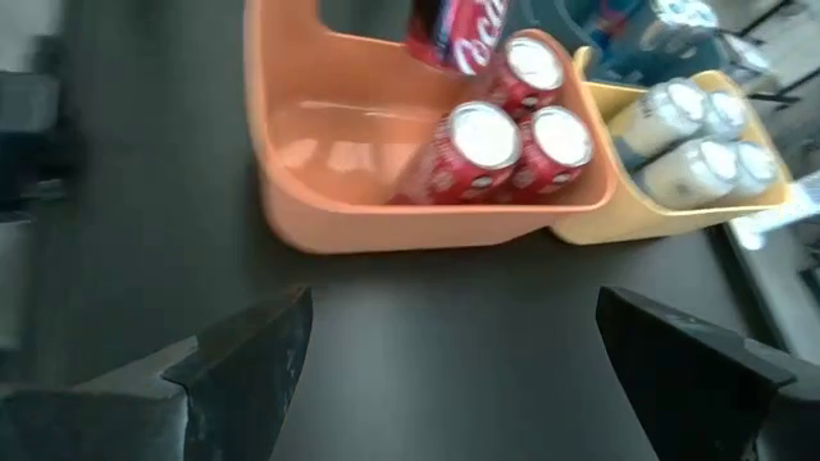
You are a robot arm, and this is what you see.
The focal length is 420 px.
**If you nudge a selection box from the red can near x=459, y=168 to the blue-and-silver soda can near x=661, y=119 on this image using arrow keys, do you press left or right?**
Right

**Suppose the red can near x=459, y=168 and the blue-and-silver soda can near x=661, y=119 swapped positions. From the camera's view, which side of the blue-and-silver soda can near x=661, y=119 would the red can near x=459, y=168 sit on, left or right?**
Right

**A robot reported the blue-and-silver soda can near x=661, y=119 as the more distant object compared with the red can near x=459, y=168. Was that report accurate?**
Yes

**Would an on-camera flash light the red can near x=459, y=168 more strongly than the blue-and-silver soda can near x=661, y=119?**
Yes

